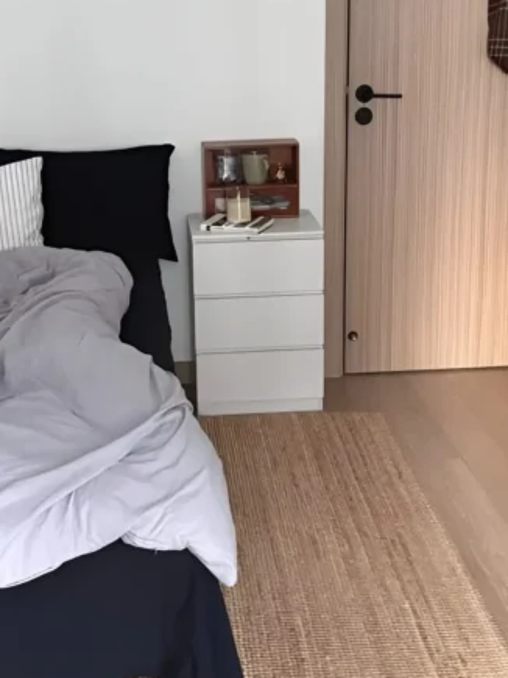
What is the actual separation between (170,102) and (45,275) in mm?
896

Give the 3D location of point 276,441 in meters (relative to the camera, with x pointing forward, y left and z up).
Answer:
(3.40, -0.07, -0.31)

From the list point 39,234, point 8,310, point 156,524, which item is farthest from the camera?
point 39,234

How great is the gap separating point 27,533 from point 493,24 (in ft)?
8.11

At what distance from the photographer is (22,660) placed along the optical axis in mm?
1895

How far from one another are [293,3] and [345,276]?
911mm

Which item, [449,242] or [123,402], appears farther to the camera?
[449,242]

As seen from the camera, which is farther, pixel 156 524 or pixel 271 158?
pixel 271 158

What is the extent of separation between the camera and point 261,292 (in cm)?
347

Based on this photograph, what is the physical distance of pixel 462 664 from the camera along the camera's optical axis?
237cm

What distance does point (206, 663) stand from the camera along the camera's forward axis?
1.91m

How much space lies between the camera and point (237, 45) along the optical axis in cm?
359

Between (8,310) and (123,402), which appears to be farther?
(8,310)

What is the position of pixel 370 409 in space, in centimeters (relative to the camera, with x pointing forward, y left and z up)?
(367, -37, -22)

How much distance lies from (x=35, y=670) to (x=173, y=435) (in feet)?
1.56

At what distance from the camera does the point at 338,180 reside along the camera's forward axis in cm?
371

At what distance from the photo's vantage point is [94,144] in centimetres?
362

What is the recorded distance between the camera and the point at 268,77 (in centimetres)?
362

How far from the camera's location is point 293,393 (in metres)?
3.60

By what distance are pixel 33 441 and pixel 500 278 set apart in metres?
2.27

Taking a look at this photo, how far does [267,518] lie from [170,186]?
4.12ft

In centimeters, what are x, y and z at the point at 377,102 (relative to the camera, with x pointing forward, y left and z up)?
(368, -40, 78)

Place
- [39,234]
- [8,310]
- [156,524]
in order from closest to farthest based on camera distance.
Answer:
[156,524]
[8,310]
[39,234]
